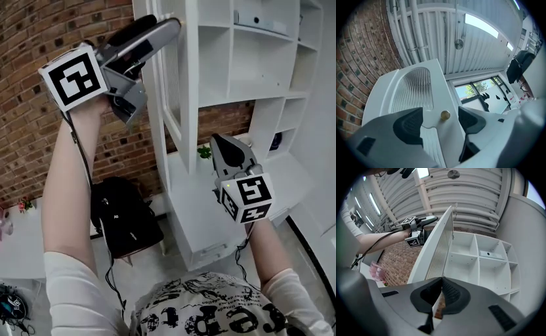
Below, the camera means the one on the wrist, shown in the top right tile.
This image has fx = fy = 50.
farthest of point (478,81) and point (430,39): point (478,81)
farthest of point (474,92) and point (445,63): point (474,92)
farthest of point (471,75) and point (453,59): point (471,75)
camera depth of point (455,61): 5 ft
